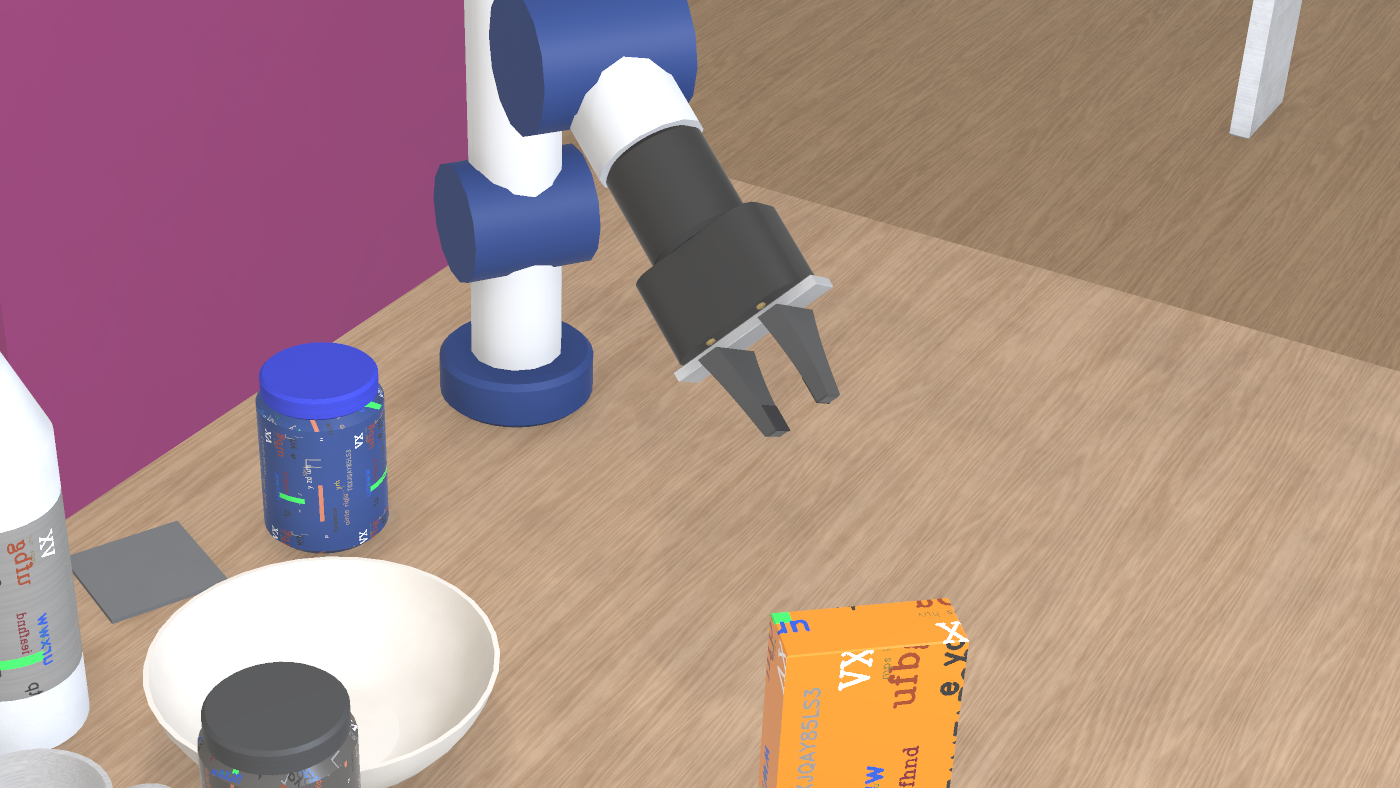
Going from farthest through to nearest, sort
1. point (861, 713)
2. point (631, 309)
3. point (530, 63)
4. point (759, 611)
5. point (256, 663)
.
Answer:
point (631, 309) → point (759, 611) → point (256, 663) → point (530, 63) → point (861, 713)

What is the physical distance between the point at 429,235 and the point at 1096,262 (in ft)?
4.282

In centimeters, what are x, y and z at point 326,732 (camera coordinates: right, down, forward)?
(-17.6, 16.0, 104.3)

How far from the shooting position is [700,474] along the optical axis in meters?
1.494

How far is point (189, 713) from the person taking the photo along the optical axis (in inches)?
48.26

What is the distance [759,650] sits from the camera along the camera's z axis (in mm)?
1332

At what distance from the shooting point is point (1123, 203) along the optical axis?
12.169 ft

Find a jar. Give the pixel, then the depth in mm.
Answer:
[278, 730], 1043 mm

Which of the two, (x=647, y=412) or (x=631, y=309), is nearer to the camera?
(x=647, y=412)

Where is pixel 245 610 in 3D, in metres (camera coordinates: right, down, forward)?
(-0.264, 0.126, 1.283)

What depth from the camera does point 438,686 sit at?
126.7cm

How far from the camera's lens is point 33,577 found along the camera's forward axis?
46.15 inches

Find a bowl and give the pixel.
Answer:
[348,630]

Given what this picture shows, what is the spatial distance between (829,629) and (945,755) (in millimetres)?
98

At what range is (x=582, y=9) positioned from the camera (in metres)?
1.175

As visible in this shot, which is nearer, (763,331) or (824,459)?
(763,331)

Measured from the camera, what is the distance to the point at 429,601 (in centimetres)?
128.9

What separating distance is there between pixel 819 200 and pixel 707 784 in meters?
2.510

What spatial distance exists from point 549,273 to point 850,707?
1.658 ft
